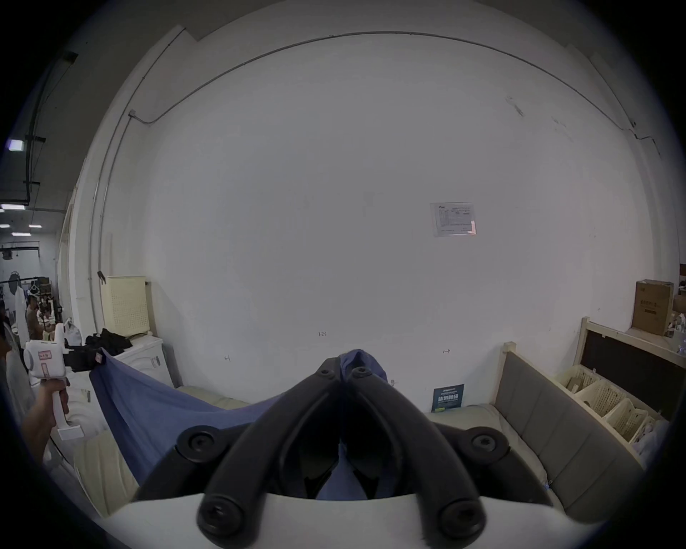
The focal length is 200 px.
Could you estimate how far the point at [281, 128] is from the camera (centimetres)?

96.6

How far away does the point at [486, 132] sit from the point where this was shot (centimetres)?

76.8

Find the distance between the point at [486, 132] and the point at [416, 380]. Give it in centimetres.

142.5

